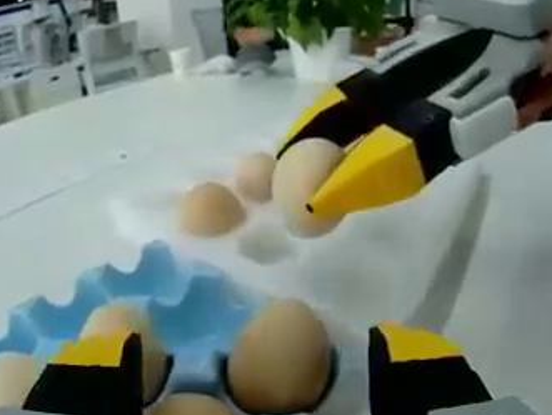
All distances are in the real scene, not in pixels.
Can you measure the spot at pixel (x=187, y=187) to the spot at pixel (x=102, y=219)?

approx. 3.7 in

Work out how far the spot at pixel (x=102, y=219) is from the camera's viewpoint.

approx. 11.7 in

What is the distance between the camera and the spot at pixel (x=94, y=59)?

approx. 90.9 in

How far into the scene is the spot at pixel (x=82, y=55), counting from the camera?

approx. 89.2 in

